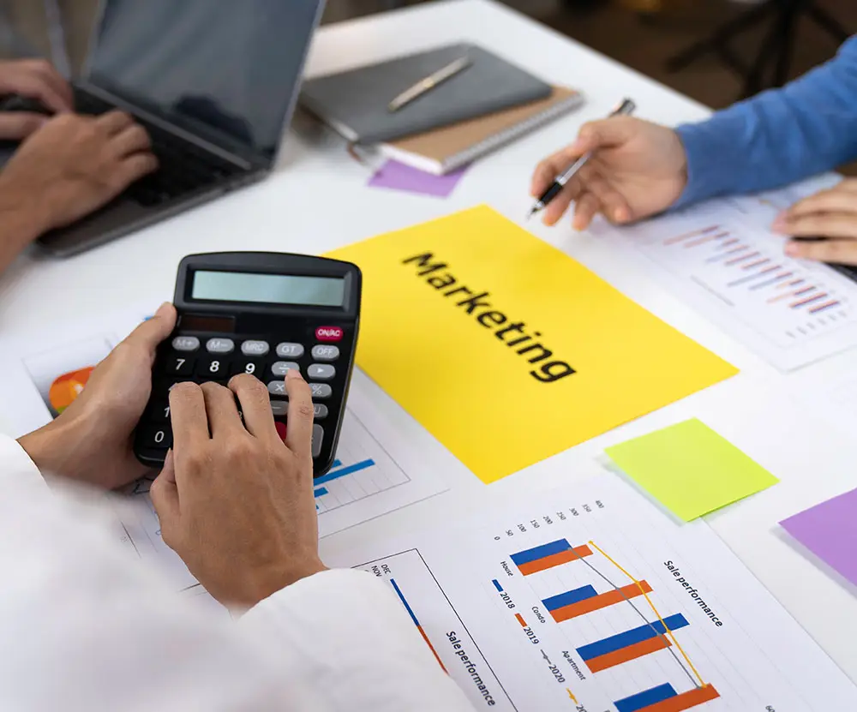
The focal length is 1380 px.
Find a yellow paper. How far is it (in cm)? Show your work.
Pixel: (489, 361)
Edges: (332, 254), (729, 374)
Size in the image = sqrt((729 - 332)**2 + (374 - 254)**2) = 415 px
True size ~ 29.2 cm
Depth = focal length * true size / size in the image = 1380 * 29.2 / 415 = 97.1 cm
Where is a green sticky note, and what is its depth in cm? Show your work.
Pixel: (690, 468)
Edges: (606, 451), (777, 481)
Size in the image = sqrt((777 - 606)**2 + (481 - 451)**2) = 174 px
True size ~ 11.0 cm
Depth = focal length * true size / size in the image = 1380 * 11.0 / 174 = 87.2 cm
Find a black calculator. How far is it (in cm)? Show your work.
Pixel: (259, 338)
Edges: (152, 380), (358, 298)
Size in the image = sqrt((358 - 152)**2 + (380 - 298)**2) = 222 px
True size ~ 14.5 cm
Depth = focal length * true size / size in the image = 1380 * 14.5 / 222 = 90.1 cm
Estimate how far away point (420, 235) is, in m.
1.09
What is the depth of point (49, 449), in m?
0.83
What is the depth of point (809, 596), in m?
0.80
